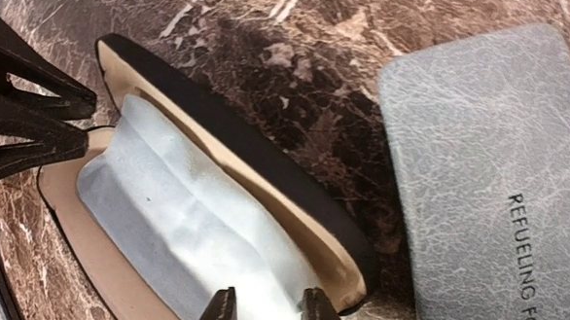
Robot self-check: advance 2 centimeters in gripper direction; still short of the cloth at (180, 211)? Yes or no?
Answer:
Yes
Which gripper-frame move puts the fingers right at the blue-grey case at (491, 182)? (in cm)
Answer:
6.0 centimeters right, 4.3 centimeters up, 0.1 centimeters forward
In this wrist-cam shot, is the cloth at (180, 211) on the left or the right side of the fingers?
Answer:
Left
